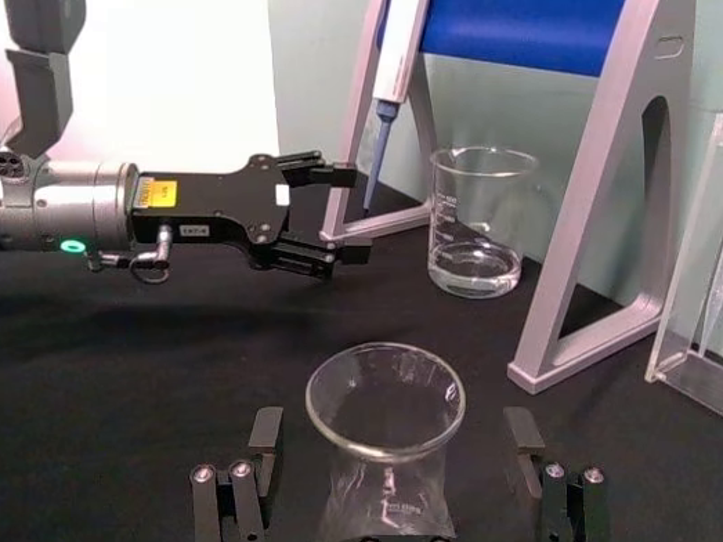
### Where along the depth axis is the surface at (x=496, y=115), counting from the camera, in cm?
54.8

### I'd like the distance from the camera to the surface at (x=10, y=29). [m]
0.235

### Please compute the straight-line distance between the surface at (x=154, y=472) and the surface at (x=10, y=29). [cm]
23.7

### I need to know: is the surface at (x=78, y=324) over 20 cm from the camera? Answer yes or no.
yes

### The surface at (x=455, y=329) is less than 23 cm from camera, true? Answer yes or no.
no

